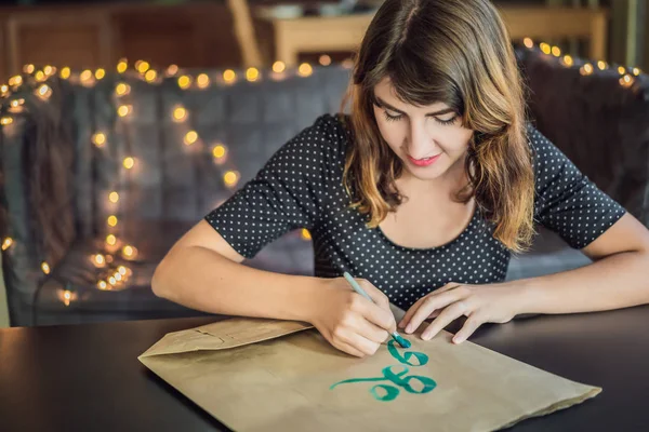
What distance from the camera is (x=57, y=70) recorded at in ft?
7.82

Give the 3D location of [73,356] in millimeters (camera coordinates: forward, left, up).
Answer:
(1032, 285, -160)

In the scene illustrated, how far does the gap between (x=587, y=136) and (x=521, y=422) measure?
138 cm

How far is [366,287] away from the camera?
113 centimetres

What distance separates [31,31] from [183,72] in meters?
2.77

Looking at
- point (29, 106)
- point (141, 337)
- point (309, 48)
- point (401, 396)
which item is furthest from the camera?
point (309, 48)

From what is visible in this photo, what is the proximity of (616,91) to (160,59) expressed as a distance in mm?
3402

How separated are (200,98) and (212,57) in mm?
2655

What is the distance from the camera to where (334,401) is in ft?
2.93

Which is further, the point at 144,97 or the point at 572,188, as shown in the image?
the point at 144,97

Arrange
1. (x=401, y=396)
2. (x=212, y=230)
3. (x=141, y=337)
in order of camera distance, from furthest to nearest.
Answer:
(x=212, y=230) → (x=141, y=337) → (x=401, y=396)

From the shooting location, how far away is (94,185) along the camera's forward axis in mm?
2357

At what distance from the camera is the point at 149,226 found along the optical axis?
2.36 meters

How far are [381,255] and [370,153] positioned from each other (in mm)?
160

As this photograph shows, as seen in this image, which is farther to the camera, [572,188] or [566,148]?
[566,148]

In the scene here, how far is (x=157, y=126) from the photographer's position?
7.84ft

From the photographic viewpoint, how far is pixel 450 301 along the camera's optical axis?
1.13 m

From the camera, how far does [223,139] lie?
2.40 m

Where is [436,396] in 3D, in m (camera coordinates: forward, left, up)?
(0.90, -0.11, -0.18)

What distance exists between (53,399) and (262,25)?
3.56 metres

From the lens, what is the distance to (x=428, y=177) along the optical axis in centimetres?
129

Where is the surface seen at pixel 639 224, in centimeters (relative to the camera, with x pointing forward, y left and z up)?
(137, -47, -1)

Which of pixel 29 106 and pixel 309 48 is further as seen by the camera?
pixel 309 48
